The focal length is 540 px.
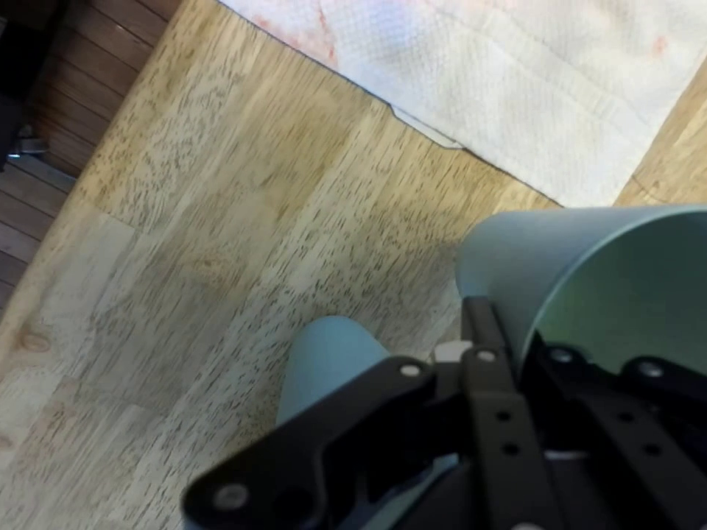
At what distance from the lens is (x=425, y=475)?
124mm

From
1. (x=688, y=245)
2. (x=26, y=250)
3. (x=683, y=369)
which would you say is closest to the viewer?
(x=683, y=369)

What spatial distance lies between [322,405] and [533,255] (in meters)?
0.082

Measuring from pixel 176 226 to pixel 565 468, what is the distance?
10.83 inches

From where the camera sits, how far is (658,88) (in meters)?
0.345

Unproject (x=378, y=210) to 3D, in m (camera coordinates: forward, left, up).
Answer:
(0.339, -0.016, 0.034)

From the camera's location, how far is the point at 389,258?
13.74 inches

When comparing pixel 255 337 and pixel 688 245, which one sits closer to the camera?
pixel 688 245

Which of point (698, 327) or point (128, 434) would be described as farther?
point (128, 434)

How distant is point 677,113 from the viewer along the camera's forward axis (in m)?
0.356

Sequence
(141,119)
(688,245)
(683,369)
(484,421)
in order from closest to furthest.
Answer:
1. (484,421)
2. (683,369)
3. (688,245)
4. (141,119)

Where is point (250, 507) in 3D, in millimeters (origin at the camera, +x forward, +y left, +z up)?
(84, 16, -37)

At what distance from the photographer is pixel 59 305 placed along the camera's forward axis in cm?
32.4

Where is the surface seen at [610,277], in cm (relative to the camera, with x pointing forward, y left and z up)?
(20.9, -10.3, -0.5)

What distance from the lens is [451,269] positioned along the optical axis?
358 mm

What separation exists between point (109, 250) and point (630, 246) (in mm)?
272

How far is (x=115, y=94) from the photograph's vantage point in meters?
1.138

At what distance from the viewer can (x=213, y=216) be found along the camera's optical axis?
1.061 ft

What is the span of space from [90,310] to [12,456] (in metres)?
0.105

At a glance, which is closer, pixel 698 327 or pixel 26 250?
pixel 698 327

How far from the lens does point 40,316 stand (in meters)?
0.324

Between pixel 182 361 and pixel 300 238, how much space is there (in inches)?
4.19

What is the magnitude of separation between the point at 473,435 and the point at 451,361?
43 millimetres
